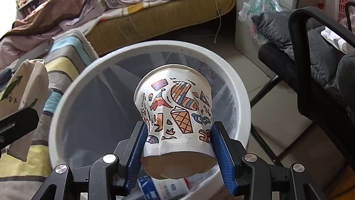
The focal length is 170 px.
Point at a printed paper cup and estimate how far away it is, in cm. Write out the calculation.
Position in the image: (175, 111)
Edges: (147, 126), (212, 119)
Apparent span = √((212 - 147)² + (126 - 119)²) = 65 px
True span ≈ 4.3 cm
Depth = focal length · true span / apparent span = 170 · 4.3 / 65 = 11.2 cm
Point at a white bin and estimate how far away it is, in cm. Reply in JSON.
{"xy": [148, 50], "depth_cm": 25.6}
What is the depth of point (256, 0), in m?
0.62
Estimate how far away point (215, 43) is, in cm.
106.8
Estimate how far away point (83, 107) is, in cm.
21.9
